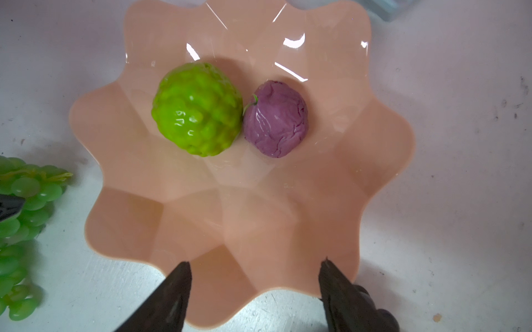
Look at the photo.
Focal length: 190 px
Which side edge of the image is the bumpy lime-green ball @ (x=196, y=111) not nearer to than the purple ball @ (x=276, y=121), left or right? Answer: right
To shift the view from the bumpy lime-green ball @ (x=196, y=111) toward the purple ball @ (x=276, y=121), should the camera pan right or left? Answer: right
